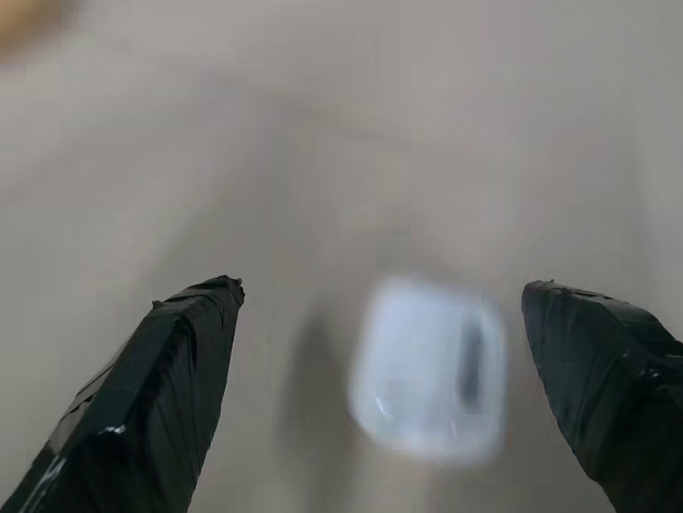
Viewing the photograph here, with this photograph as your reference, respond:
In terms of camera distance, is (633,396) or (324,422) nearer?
(633,396)

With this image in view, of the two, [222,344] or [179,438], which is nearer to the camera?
[179,438]

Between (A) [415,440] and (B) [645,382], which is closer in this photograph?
(B) [645,382]

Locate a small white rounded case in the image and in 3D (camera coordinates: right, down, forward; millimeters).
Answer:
(427,366), at (27, 34, 133)

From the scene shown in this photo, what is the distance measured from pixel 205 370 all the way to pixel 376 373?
67 millimetres

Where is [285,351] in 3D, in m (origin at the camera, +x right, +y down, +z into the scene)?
(-0.017, 0.029, 0.133)

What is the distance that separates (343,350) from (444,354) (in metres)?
0.032

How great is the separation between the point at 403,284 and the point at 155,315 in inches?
3.73

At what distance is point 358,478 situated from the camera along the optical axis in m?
0.116

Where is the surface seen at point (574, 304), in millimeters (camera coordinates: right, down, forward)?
(44, 9, 81)

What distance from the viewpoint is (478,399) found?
0.420 ft

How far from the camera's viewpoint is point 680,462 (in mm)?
57

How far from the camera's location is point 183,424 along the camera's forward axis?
66mm

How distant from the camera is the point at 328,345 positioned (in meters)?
0.136

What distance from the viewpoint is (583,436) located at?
7.5 cm

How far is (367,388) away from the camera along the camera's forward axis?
0.129 metres

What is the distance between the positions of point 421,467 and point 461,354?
3.6 cm

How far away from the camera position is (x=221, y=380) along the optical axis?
0.286ft
